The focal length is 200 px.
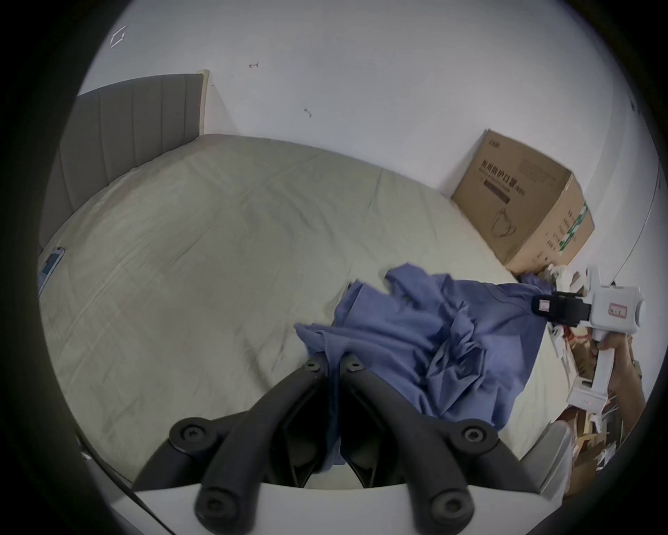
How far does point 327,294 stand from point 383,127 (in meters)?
0.937

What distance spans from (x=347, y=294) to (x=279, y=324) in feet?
0.344

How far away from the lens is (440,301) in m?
0.293

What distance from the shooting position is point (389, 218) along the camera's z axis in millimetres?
512

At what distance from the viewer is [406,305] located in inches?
11.64

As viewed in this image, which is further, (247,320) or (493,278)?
(493,278)

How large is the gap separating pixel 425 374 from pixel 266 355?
20.0 centimetres

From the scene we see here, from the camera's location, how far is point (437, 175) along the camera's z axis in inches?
37.75

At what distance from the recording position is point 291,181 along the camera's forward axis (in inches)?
20.12

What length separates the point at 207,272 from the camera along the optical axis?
249mm

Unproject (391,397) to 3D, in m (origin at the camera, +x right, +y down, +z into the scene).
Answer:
(0.022, 0.050, 0.063)

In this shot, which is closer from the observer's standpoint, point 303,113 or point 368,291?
point 368,291

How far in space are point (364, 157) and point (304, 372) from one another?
3.495 ft

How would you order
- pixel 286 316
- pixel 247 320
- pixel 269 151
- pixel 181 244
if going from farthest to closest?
1. pixel 269 151
2. pixel 181 244
3. pixel 286 316
4. pixel 247 320

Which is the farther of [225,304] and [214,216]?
[214,216]

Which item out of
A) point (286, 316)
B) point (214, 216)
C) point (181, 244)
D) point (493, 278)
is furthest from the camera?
point (493, 278)

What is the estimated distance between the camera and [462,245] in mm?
563

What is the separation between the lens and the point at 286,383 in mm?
75

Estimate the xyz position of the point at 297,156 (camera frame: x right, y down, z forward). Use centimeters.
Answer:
(-14.3, -43.8, 68.9)

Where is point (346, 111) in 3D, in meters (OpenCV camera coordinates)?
(0.059, -0.755, 0.758)

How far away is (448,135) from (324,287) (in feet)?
3.544

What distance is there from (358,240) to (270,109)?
88.8 cm

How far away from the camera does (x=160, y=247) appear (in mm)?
246
